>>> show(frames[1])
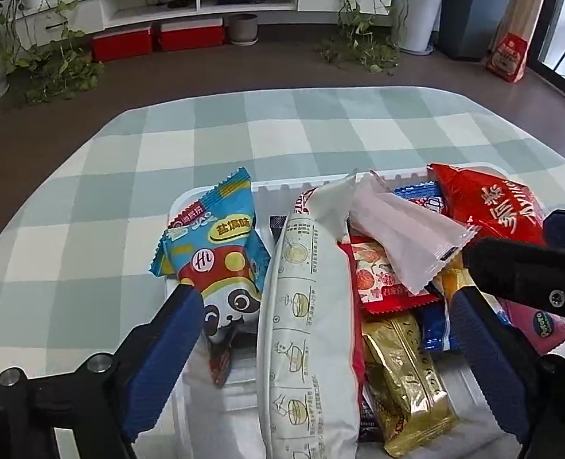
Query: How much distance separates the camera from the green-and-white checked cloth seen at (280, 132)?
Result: 33.7 cm
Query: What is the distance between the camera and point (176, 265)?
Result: 18.6 cm
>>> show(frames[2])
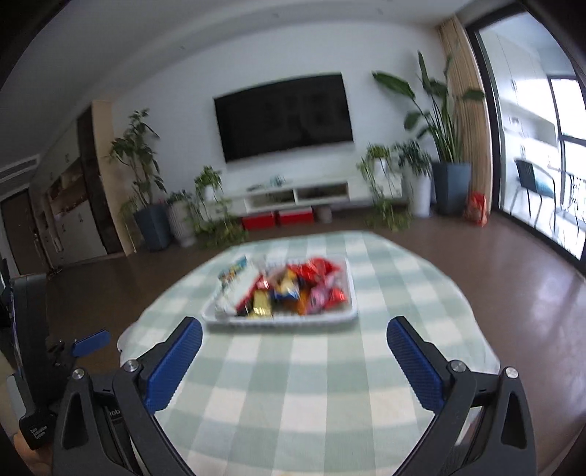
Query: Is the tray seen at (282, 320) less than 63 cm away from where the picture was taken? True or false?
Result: true
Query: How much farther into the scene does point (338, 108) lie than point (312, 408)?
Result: 167.6 cm
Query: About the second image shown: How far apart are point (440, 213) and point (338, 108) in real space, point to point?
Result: 152.3 cm
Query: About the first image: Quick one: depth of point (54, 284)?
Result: 21.9 cm
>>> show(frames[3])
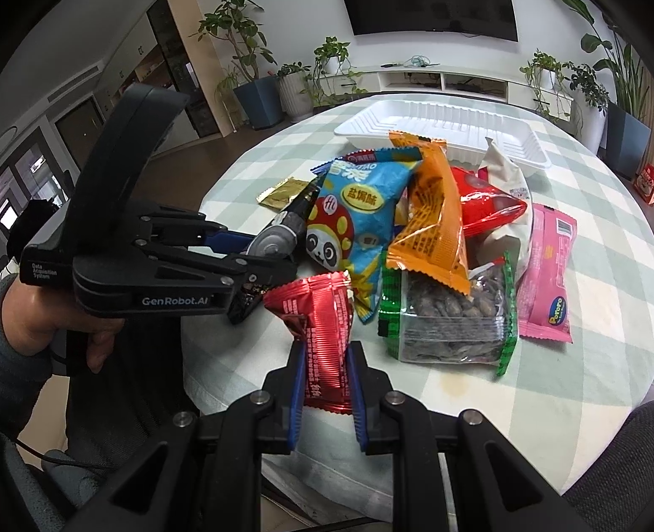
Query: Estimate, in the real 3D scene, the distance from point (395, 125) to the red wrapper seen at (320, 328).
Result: 38.8 cm
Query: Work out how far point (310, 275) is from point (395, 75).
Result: 226.3 cm
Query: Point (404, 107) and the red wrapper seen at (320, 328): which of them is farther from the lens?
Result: point (404, 107)
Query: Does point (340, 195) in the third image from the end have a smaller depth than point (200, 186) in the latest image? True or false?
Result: true
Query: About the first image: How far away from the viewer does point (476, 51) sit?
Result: 183.7 cm
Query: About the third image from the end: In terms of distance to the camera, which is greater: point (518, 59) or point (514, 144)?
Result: point (518, 59)
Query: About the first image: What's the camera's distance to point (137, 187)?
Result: 28.8 cm
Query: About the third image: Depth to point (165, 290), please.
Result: 9.7 cm
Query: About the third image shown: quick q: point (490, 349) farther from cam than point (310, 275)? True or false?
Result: false
